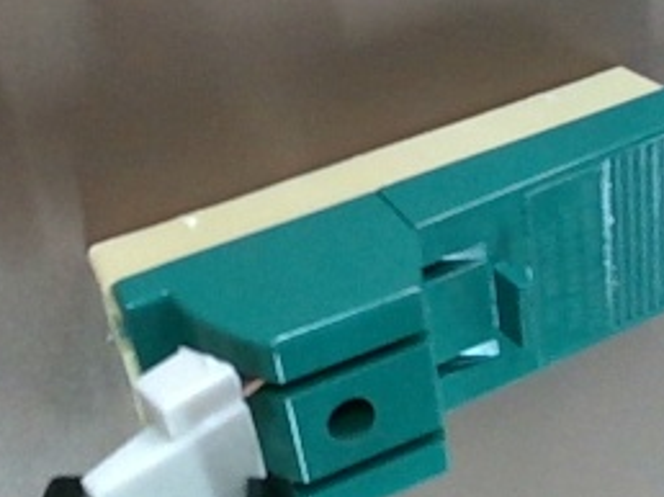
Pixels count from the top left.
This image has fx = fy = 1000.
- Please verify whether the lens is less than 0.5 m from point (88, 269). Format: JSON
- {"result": true}
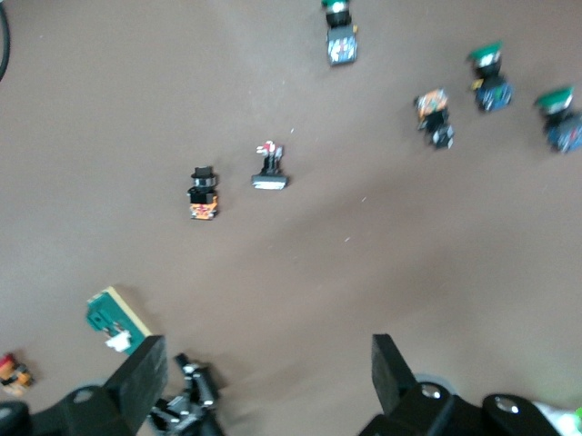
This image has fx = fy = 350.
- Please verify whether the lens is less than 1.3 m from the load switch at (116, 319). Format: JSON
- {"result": true}
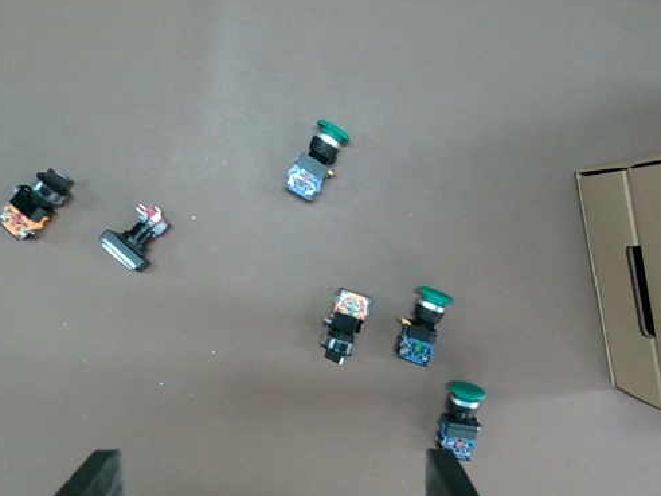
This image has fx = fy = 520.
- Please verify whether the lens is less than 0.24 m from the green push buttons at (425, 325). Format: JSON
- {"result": false}
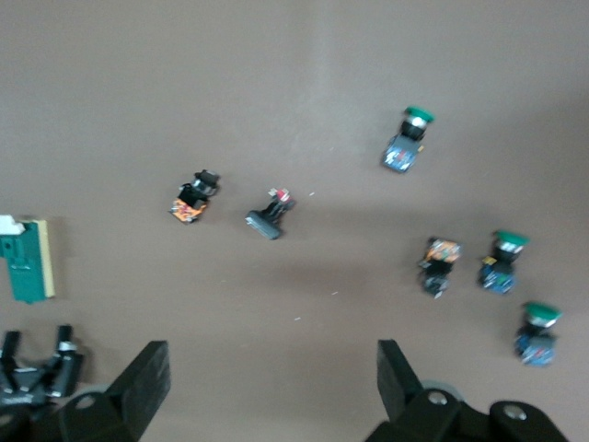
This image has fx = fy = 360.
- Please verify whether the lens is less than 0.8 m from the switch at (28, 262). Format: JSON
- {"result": true}
